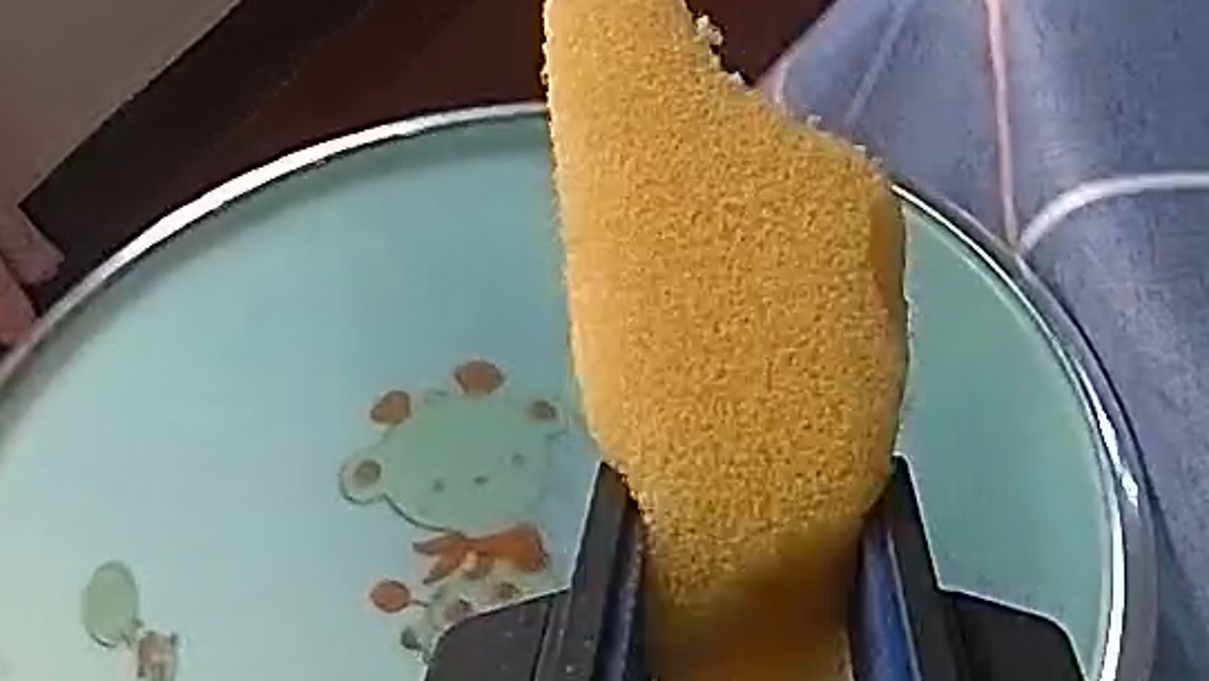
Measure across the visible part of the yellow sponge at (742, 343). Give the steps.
Actual size ≈ 2.9 cm
Edge pixels: (573, 361), (904, 326)
Size in the image = √((904 − 573)² + (361 − 326)²) = 333 px
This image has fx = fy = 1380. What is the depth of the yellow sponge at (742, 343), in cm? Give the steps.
Depth = focal length × actual size / size in the image = 1380 × 2.9 / 333 = 12.0 cm
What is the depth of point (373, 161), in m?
0.297
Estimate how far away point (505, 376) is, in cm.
33.8
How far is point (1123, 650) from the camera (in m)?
0.182
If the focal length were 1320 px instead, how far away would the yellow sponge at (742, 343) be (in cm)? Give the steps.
Depth = focal length × actual size / size in the image = 1320 × 2.9 / 333 = 11.5 cm
